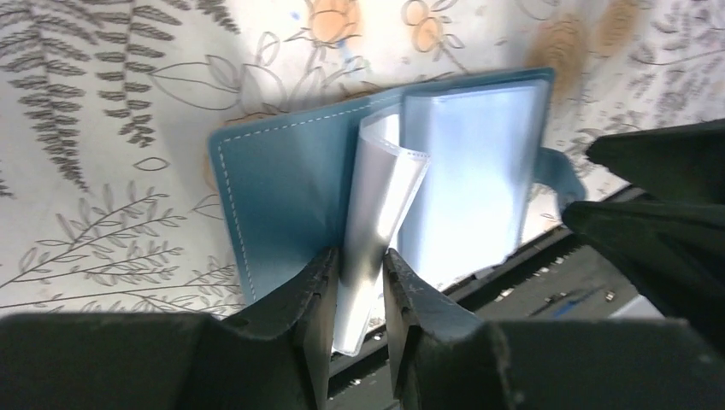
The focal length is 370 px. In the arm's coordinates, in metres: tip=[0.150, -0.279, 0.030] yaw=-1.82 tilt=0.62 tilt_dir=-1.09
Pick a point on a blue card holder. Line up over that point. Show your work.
Blue card holder: pixel (283, 155)
Going straight down, the gripper lands at: (358, 255)
Error right in the image ≈ -0.024 m
Error up in the image ≈ 0.042 m
Image right, in the arm's axes = (cos(yaw), sin(yaw)) = (cos(-1.82), sin(-1.82)) = (-0.247, -0.969)
Image up, in the arm's axes = (-sin(yaw), cos(yaw)) = (0.969, -0.247)
Move = error right × image right + error up × image up = -0.024 × (-0.247, -0.969) + 0.042 × (0.969, -0.247) = (0.047, 0.013) m
New position = tip + move = (0.150, -0.279) + (0.047, 0.013) = (0.197, -0.266) m
Length of the move = √(0.047² + 0.013²) = 0.049 m
Lined up already (within 0.02 m)? 0.049 ≥ 0.02, so no
